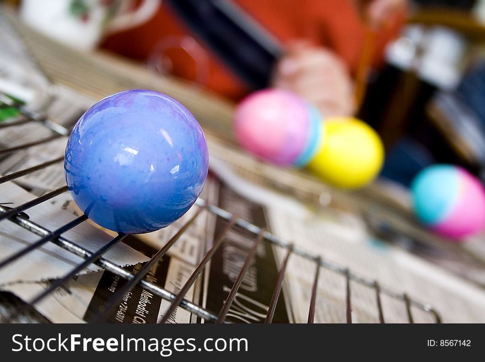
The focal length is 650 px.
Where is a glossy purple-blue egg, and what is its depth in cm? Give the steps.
Location: (135, 161)
Edges: (86, 214), (186, 109)
Span in pixels = sqrt((186 - 86)**2 + (214 - 109)**2) = 145 px
Real span ~ 4.7 cm
Depth = focal length * real span / span in pixels = 650 * 4.7 / 145 = 21.1 cm
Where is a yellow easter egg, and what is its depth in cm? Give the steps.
Location: (348, 154)
Edges: (330, 184), (366, 123)
Span in pixels = sqrt((366 - 330)**2 + (184 - 123)**2) = 71 px
Real span ~ 3.9 cm
Depth = focal length * real span / span in pixels = 650 * 3.9 / 71 = 35.7 cm
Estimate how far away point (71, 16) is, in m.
0.425
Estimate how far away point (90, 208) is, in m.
0.214
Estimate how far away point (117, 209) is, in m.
0.212
